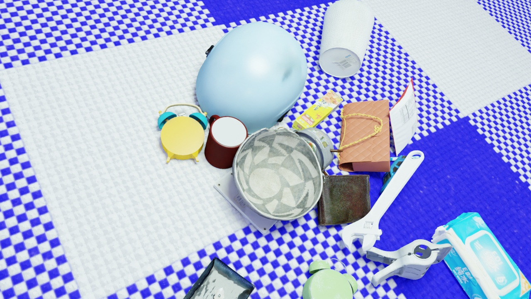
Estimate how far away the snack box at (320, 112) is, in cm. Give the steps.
Opposite edges: (296, 129), (338, 94)
Physical span across the line of sight ≈ 12.8 cm
Apparent span = sqrt((338 - 296)^2 + (129 - 94)^2) = 55 px
Focal length ≈ 380 px
Distance from the camera = focal length * physical span / apparent span = 380 * 12.8 / 55 = 88.4 cm
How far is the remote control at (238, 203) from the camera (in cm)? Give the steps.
Opposite edges: (220, 179), (269, 231)
Physical span across the line of sight ≈ 13.9 cm
Apparent span = sqrt((269 - 220)^2 + (231 - 179)^2) = 71 px
Distance from the camera = focal length * physical span / apparent span = 380 * 13.9 / 71 = 74.4 cm
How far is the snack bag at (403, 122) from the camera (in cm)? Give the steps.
Opposite edges: (411, 78), (396, 156)
Physical span across the line of sight ≈ 18.7 cm
Apparent span = sqrt((411 - 396)^2 + (156 - 78)^2) = 79 px
Distance from the camera = focal length * physical span / apparent span = 380 * 18.7 / 79 = 89.9 cm
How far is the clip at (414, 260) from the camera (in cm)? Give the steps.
Opposite edges: (367, 258), (450, 244)
Physical span across the line of sight ≈ 15.6 cm
Apparent span = sqrt((450 - 367)^2 + (258 - 244)^2) = 84 px
Distance from the camera = focal length * physical span / apparent span = 380 * 15.6 / 84 = 70.6 cm
